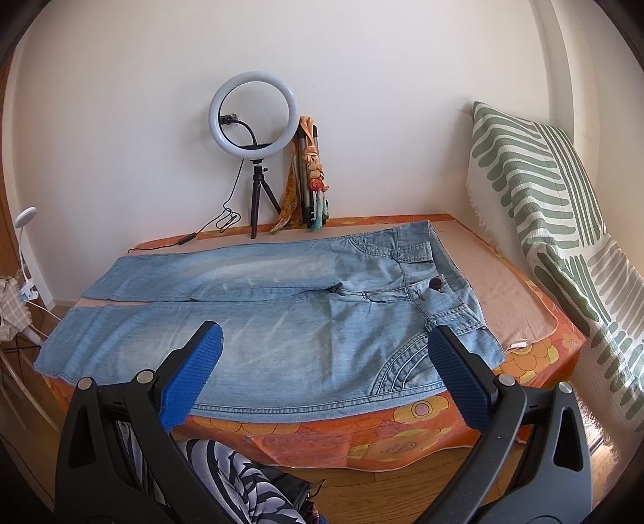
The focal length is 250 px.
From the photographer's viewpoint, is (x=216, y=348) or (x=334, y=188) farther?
(x=334, y=188)

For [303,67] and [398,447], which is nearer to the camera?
[398,447]

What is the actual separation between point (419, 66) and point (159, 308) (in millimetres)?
944

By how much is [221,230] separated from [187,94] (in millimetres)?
441

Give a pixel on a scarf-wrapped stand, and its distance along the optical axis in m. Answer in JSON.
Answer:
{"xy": [310, 177], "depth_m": 0.656}

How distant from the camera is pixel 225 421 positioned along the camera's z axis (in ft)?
0.753

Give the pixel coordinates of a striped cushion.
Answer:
(543, 226)

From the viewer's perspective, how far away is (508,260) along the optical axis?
0.557m

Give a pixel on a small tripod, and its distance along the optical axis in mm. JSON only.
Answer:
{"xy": [256, 183], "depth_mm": 692}

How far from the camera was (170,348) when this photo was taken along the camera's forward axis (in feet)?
1.066

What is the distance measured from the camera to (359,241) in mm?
582

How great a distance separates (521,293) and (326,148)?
2.096 ft

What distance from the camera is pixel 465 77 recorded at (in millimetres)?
584

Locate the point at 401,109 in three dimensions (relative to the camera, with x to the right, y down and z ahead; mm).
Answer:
(239, -448, 645)

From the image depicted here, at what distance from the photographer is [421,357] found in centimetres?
28.3

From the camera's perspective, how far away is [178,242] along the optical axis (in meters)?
0.725

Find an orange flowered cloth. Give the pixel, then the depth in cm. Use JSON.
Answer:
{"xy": [403, 435], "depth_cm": 26.8}

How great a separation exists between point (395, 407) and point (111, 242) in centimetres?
100.3

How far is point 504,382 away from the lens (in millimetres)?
58

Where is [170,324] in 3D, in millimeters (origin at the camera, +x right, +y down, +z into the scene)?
(-275, 124, 377)

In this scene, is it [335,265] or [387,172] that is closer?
[335,265]
